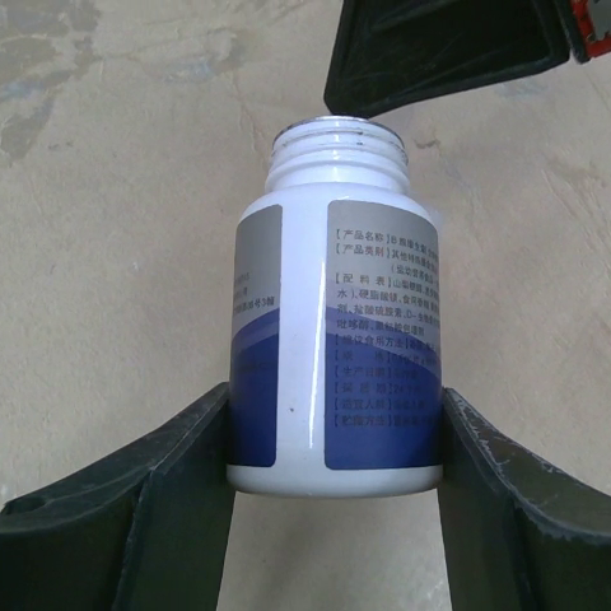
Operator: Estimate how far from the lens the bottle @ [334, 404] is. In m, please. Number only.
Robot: 0.108
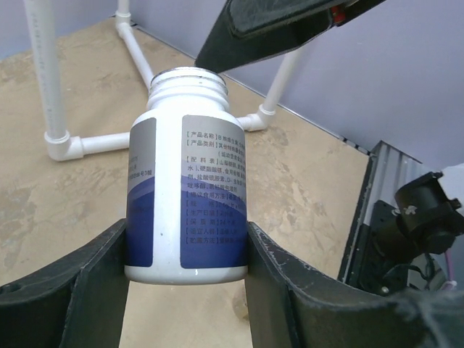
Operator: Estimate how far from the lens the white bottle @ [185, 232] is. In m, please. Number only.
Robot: 0.108
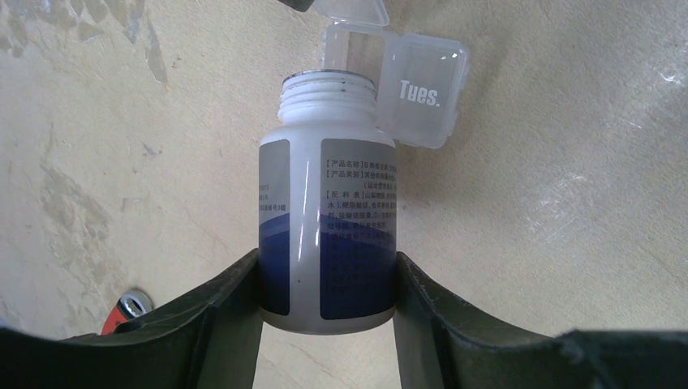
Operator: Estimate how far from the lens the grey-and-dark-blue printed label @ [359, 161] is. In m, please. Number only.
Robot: 0.104
